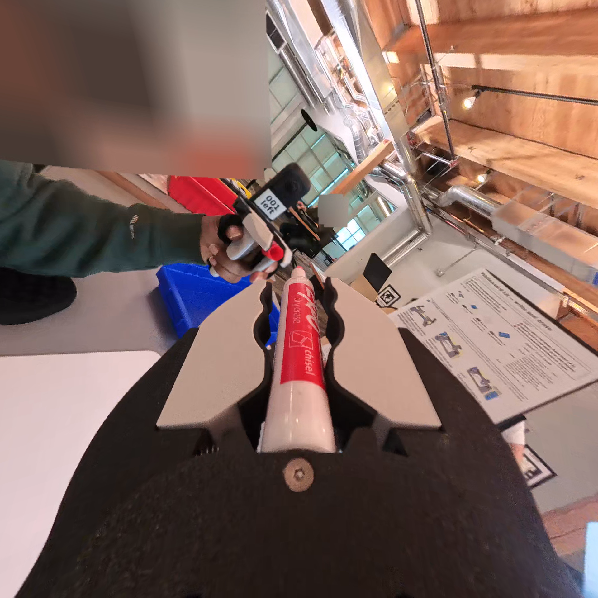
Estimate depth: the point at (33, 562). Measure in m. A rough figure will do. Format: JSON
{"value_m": 0.22}
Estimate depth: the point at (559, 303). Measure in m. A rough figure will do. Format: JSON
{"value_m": 4.05}
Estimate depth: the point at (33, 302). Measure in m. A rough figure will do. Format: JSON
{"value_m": 0.33}
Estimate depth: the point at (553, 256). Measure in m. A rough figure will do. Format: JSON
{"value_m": 2.67}
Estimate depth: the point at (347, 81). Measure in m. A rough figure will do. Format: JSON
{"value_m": 4.87}
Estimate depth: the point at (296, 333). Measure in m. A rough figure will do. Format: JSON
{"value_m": 0.09}
